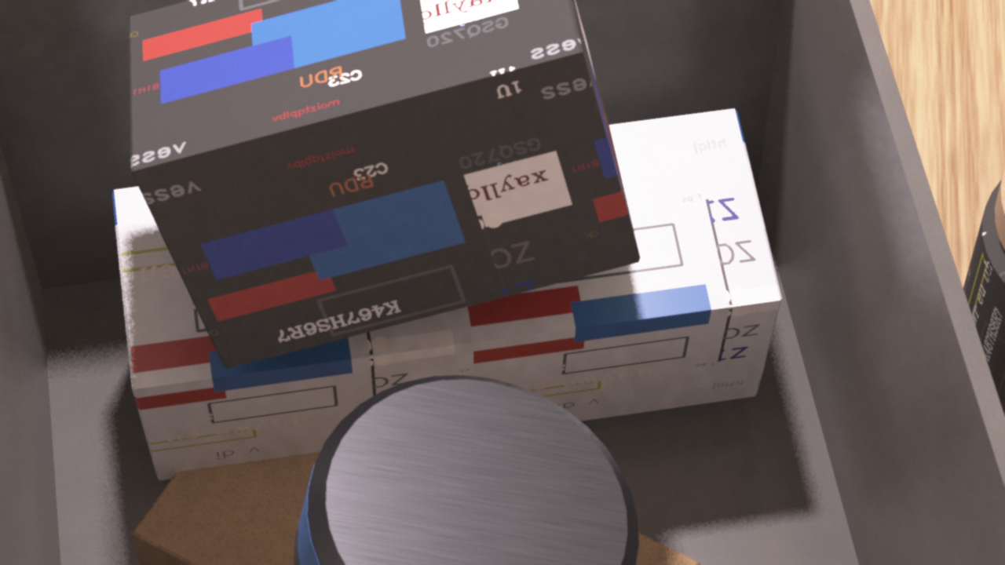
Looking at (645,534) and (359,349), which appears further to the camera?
(645,534)

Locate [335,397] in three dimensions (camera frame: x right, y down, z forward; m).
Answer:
(-0.050, 0.035, 0.735)

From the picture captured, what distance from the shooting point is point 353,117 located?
0.629 meters

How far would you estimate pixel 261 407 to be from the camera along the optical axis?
732mm

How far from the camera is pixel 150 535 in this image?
75.2 centimetres

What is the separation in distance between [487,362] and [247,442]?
0.269 feet

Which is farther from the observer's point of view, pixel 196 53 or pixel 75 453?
pixel 75 453

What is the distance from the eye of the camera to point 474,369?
733 millimetres

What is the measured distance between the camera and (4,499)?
65.4 centimetres

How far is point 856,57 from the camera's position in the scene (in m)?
0.683

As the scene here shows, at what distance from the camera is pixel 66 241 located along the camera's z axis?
0.809 m

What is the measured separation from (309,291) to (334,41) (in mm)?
70

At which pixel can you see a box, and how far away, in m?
(370, 160), 0.640 m

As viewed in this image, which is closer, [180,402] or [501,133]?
[501,133]

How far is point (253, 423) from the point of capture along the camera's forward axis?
0.742m

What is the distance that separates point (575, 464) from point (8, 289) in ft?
0.666

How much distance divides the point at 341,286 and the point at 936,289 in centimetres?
16.2

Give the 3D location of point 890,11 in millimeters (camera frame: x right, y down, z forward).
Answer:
(144, -100, 901)
